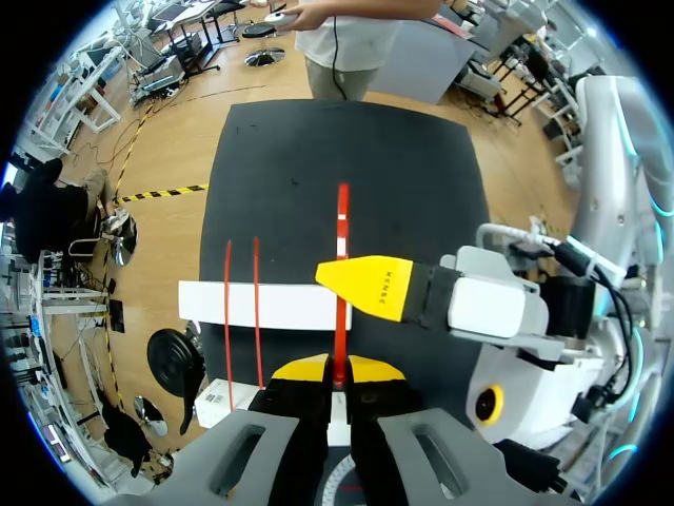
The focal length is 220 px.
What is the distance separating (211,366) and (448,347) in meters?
0.524

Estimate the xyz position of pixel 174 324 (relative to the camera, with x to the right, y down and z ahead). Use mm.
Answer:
(-1031, 390, 1049)

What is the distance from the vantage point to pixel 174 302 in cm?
106.3

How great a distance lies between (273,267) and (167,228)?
1209 mm

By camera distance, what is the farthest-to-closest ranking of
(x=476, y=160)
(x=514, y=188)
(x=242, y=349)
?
(x=514, y=188), (x=476, y=160), (x=242, y=349)

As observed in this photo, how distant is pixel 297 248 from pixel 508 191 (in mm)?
1893

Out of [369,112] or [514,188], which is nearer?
[369,112]

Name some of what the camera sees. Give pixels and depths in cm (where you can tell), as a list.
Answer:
- long white rectangular box (200, 305): 28.8 cm
- thin red plastic strap (342, 236)

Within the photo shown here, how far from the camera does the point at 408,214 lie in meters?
0.459

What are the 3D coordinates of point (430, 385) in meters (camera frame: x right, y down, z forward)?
(0.204, 0.288, 0.430)

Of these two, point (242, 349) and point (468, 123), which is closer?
point (242, 349)

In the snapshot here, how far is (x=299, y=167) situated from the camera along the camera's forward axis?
1.443 feet

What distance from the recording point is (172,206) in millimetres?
1108

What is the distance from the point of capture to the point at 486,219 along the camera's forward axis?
48.7 cm

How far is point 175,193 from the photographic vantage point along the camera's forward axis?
1118mm

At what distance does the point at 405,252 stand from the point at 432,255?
0.209 feet

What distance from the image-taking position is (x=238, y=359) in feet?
1.267

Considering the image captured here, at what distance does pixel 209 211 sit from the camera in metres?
0.406
